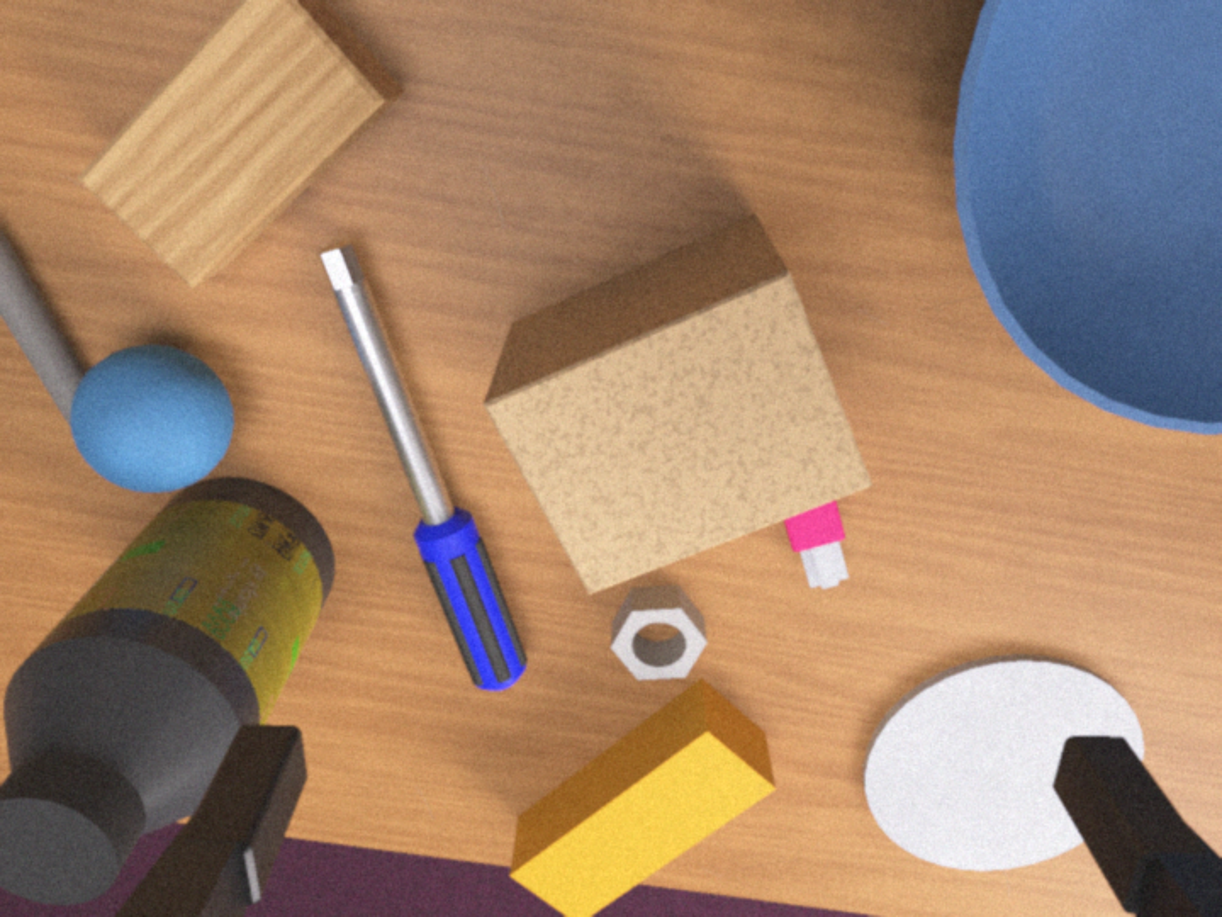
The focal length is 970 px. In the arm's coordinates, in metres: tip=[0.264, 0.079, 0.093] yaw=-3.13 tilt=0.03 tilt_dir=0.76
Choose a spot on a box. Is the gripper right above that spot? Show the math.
Box: at (674, 408)
Where the gripper would land: (655, 380)
Offset right in the picture ~ 0.004 m
Offset up in the picture ~ -0.007 m
Picture right, in the arm's axes = (cos(yaw), sin(yaw)) = (cos(-3.13), sin(-3.13)) = (-1.000, -0.012)
Picture up, in the arm's axes = (-sin(yaw), cos(yaw)) = (0.012, -1.000)
Move = offset right * picture right + offset up * picture up = 0.004 * (-1.000, -0.012) + (-0.007) * (0.012, -1.000) = (-0.004, 0.007) m
Target = tip + move = (0.264, 0.079) + (-0.004, 0.007) = (0.260, 0.086) m
Length of the move = sqrt((-0.004)**2 + 0.007**2) = 0.008 m
Lined up (within 0.02 m)? 0.008 < 0.02, so yes
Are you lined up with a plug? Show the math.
Plug: at (818, 544)
Where the gripper would land: (655, 380)
Offset right in the picture ~ 0.052 m
Offset up in the picture ~ -0.068 m
Picture right, in the arm's axes = (cos(yaw), sin(yaw)) = (cos(-3.13), sin(-3.13)) = (-1.000, -0.012)
Picture up, in the arm's axes = (-sin(yaw), cos(yaw)) = (0.012, -1.000)
Move = offset right * picture right + offset up * picture up = 0.052 * (-1.000, -0.012) + (-0.068) * (0.012, -1.000) = (-0.053, 0.067) m
Target = tip + move = (0.264, 0.079) + (-0.053, 0.067) = (0.211, 0.146) m
Length of the move = sqrt((-0.053)**2 + 0.067**2) = 0.085 m
Lined up (within 0.02 m)? 0.085 >= 0.02, so no
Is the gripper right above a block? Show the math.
Block: at (240, 131)
Where the gripper would land: (655, 380)
Offset right in the picture ~ -0.097 m
Offset up in the picture ~ 0.045 m
Picture right, in the arm's axes = (cos(yaw), sin(yaw)) = (cos(-3.13), sin(-3.13)) = (-1.000, -0.012)
Picture up, in the arm's axes = (-sin(yaw), cos(yaw)) = (0.012, -1.000)
Move = offset right * picture right + offset up * picture up = -0.097 * (-1.000, -0.012) + 0.045 * (0.012, -1.000) = (0.098, -0.044) m
Target = tip + move = (0.264, 0.079) + (0.098, -0.044) = (0.362, 0.035) m
Length of the move = sqrt(0.098**2 + (-0.044)**2) = 0.107 m
Lined up (within 0.02 m)? 0.107 >= 0.02, so no
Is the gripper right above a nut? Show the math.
Nut: at (662, 651)
Where the gripper would land: (655, 380)
Offset right in the picture ~ 0.009 m
Offset up in the picture ~ -0.113 m
Picture right, in the arm's axes = (cos(yaw), sin(yaw)) = (cos(-3.13), sin(-3.13)) = (-1.000, -0.012)
Picture up, in the arm's axes = (-sin(yaw), cos(yaw)) = (0.012, -1.000)
Move = offset right * picture right + offset up * picture up = 0.009 * (-1.000, -0.012) + (-0.113) * (0.012, -1.000) = (-0.010, 0.113) m
Target = tip + move = (0.264, 0.079) + (-0.010, 0.113) = (0.254, 0.192) m
Length of the move = sqrt((-0.010)**2 + 0.113**2) = 0.113 m
Lined up (within 0.02 m)? 0.113 >= 0.02, so no
